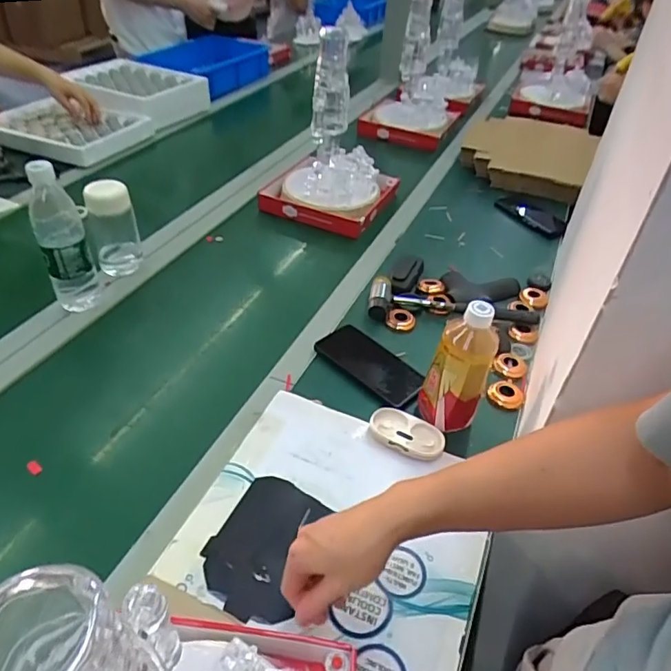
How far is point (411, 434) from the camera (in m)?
0.671
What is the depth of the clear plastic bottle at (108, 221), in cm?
90.8
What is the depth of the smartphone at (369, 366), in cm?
78.2
